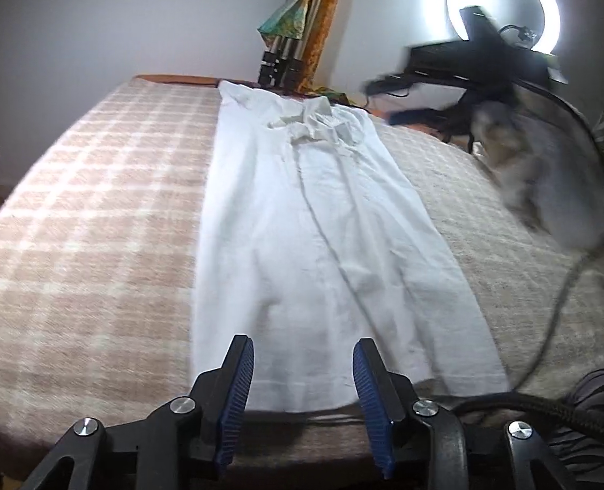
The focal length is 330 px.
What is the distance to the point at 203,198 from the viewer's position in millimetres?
286

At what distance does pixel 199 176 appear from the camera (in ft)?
1.02

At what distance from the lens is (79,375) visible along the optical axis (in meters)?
0.15

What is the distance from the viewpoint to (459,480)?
0.05m

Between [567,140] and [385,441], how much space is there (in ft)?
0.82

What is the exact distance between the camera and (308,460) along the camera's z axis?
5.99 inches

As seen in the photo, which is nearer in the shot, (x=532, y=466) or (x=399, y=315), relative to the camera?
(x=532, y=466)

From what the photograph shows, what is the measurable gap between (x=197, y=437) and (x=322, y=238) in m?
0.22

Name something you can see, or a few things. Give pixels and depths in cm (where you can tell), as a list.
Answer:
- white garment (306, 208): 30.3 cm
- ring light (504, 5)
- dark cable (564, 294)
- blurred grey sleeve (547, 176): 19.3 cm
- pink-and-cream checked blanket (81, 208): 24.0 cm

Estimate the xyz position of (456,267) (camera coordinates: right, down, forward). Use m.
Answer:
(0.150, 0.021, 0.295)

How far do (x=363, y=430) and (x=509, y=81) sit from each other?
0.28 meters

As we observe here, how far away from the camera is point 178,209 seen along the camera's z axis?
0.27 metres

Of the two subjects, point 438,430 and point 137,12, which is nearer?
point 438,430

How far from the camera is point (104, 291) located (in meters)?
0.19

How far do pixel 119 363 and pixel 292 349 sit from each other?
0.10 meters

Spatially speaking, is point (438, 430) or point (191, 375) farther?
point (191, 375)

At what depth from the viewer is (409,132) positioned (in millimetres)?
625

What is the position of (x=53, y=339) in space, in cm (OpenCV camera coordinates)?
(-15.4, 5.7, 15.6)
